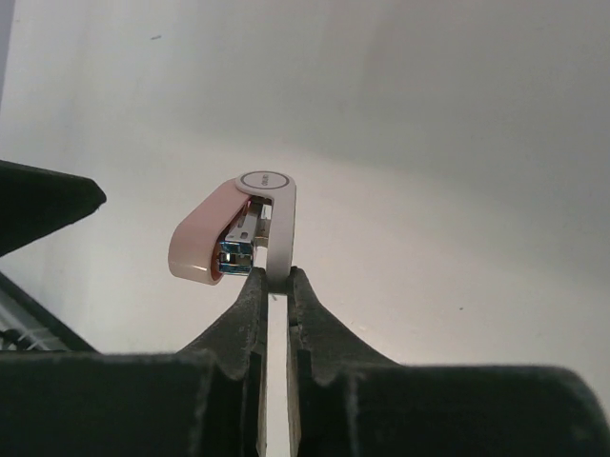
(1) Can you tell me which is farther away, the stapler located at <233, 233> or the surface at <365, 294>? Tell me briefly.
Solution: Probably the surface at <365, 294>.
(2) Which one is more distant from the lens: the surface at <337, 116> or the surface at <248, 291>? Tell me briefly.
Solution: The surface at <337, 116>, I'd say.
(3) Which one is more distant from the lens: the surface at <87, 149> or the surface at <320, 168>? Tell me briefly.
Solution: I think the surface at <87, 149>.
